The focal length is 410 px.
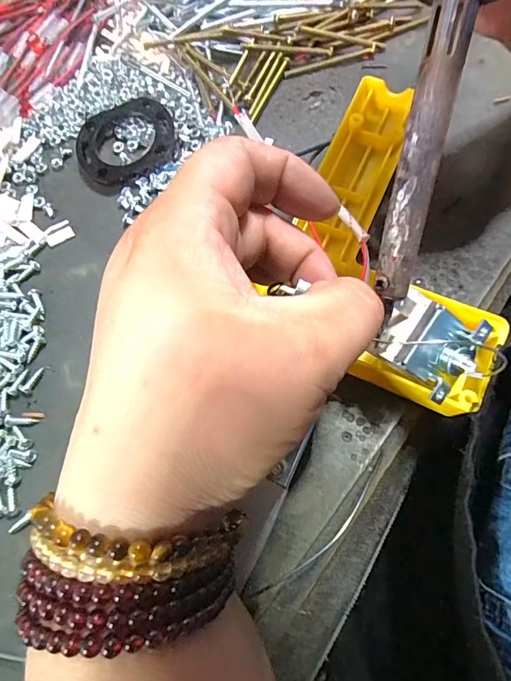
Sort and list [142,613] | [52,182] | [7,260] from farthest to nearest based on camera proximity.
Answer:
[52,182] → [7,260] → [142,613]

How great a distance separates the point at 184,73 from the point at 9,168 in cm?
12.0

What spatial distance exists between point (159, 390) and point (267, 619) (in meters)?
0.125

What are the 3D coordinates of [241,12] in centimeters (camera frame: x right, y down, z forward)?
(-0.9, -21.1, 26.3)

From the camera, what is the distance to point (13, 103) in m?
0.253

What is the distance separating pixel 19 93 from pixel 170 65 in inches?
3.79

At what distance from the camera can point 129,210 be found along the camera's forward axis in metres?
0.227

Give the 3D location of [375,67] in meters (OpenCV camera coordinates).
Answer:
(0.073, -0.165, 0.246)

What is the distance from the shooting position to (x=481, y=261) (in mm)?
207

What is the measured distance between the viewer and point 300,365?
0.304 feet

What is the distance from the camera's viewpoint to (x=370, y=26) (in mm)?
251

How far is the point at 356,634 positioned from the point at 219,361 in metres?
0.225

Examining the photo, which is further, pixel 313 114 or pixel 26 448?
pixel 313 114

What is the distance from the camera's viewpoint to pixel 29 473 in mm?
185

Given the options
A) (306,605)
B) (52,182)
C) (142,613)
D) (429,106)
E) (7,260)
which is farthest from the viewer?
(52,182)

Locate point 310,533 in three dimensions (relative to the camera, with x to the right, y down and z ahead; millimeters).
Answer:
(23, 80, 169)

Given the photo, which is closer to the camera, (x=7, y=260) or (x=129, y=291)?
(x=129, y=291)

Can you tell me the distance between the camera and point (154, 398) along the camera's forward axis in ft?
0.300

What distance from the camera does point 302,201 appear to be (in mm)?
139

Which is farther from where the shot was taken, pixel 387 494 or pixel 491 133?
pixel 491 133

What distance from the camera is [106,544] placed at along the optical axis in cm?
8.5

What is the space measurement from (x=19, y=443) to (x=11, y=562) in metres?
0.049
